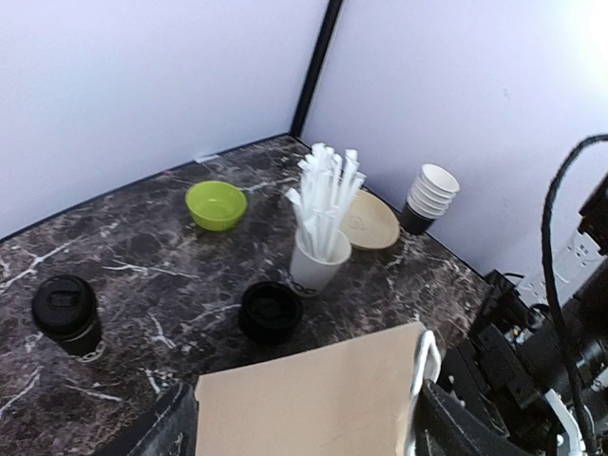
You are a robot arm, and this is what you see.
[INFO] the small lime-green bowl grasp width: 11 centimeters.
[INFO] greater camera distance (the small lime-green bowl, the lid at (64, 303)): The small lime-green bowl.
